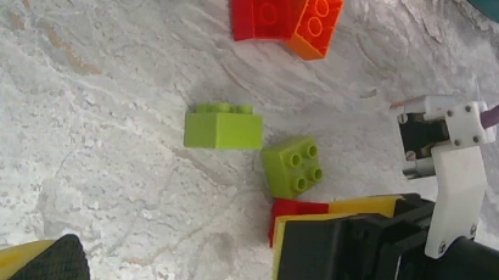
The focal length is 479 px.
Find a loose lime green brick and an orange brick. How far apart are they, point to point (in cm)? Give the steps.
Loose lime green brick: at (222, 127), depth ≈ 25.0 cm
Orange brick: at (315, 16), depth ≈ 32.2 cm
Offset across the image ≈ 8.5 cm
Depth offset = 32.2 - 25.0 = 7.2 cm
Distance = sqrt(offset across the image^2 + depth offset^2) = sqrt(8.5^2 + 7.2^2) = 11.1 cm
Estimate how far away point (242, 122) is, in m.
0.260
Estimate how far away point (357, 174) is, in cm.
37.7
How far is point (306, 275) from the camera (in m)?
0.245
